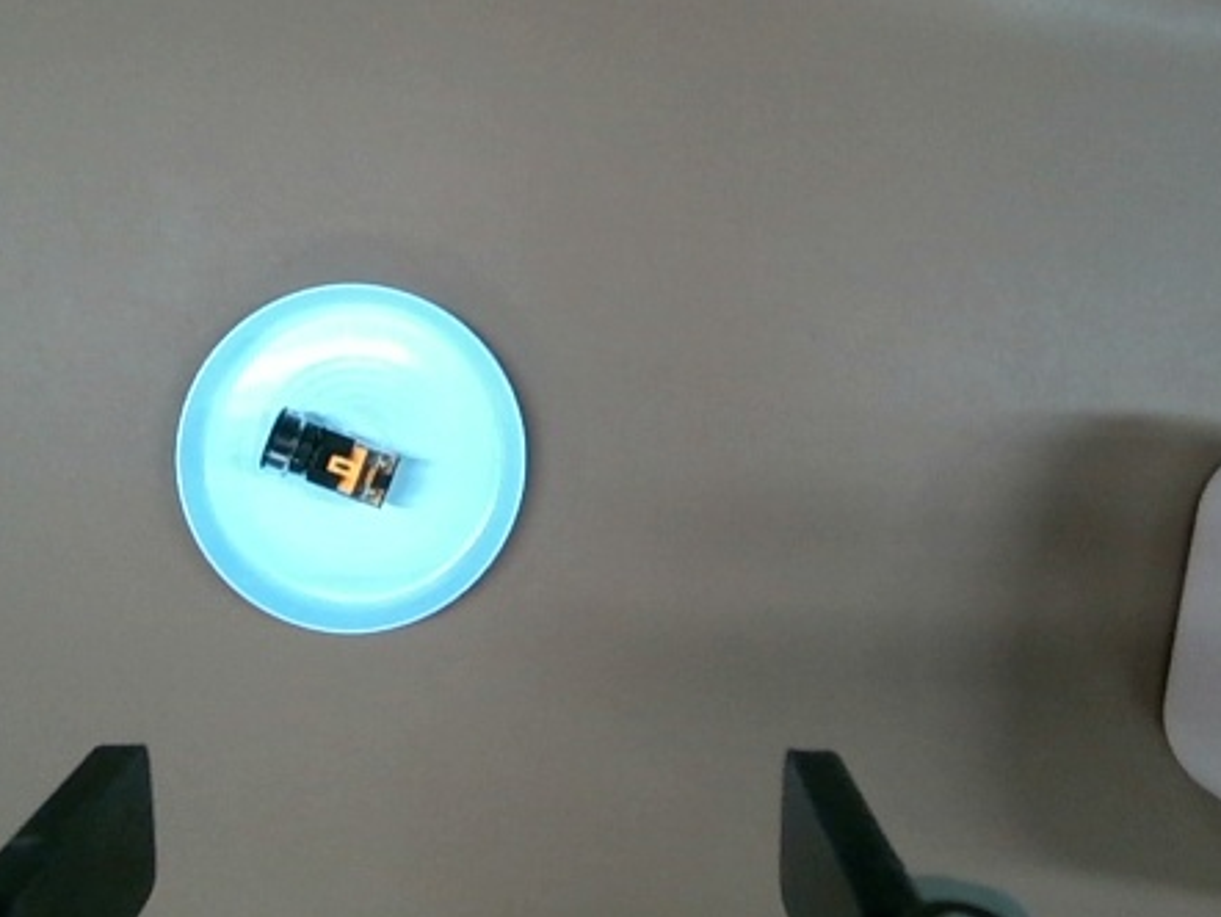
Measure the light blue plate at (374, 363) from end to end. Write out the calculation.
True size ~ 18.6 cm
Opposite edges: (178, 458), (526, 458)
Size in pixels = 526 - 178 = 348 px
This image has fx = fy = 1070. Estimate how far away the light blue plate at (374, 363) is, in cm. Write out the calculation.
Depth = focal length * true size / size in pixels = 1070 * 18.6 / 348 = 57.2 cm
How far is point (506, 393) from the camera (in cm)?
57.3
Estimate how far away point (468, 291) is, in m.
0.59
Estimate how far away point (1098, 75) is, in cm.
59.4
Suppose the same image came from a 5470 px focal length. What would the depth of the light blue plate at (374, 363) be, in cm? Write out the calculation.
Depth = focal length * true size / size in pixels = 5470 * 18.6 / 348 = 292.4 cm
